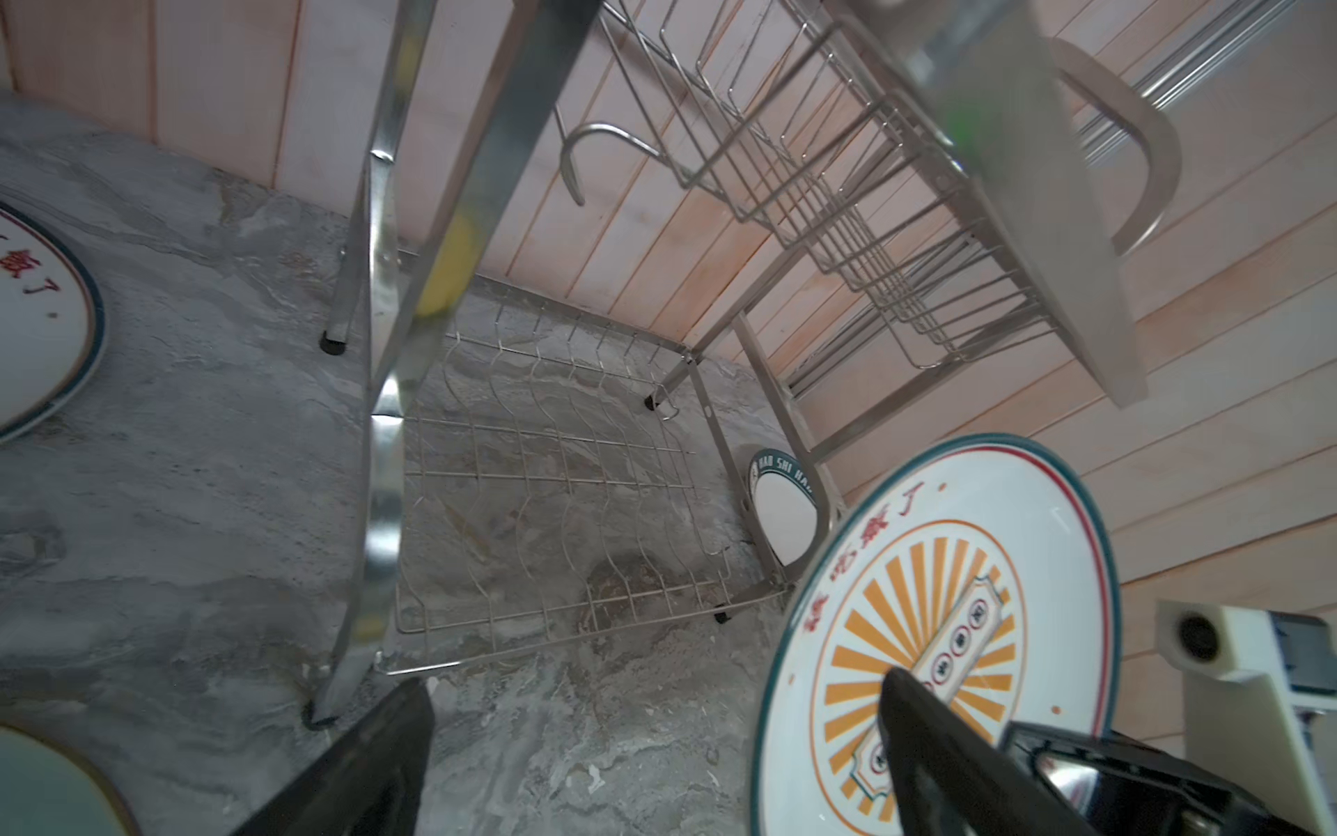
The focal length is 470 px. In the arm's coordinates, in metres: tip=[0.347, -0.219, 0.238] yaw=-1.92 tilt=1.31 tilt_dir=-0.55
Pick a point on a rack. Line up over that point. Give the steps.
Rack: pixel (526, 474)
Going straight down, the gripper lands at: (372, 834)
Gap right in the image ≈ 0.034 m
Gap up in the image ≈ 0.219 m
Image right, in the arm's axes = (cos(yaw), sin(yaw)) = (cos(-1.92), sin(-1.92)) = (-0.342, -0.940)
Image up, in the arm's axes = (-sin(yaw), cos(yaw)) = (0.940, -0.342)
Move = gap right * image right + gap up * image up = 0.034 * (-0.342, -0.940) + 0.219 * (0.940, -0.342) = (0.194, -0.107) m
Goal = tip + move = (0.347, -0.219) + (0.194, -0.107) = (0.541, -0.326) m
Distance to move = sqrt(0.194^2 + (-0.107)^2) = 0.222 m
Lined up already (within 0.02 m)? 0.222 >= 0.02, so no
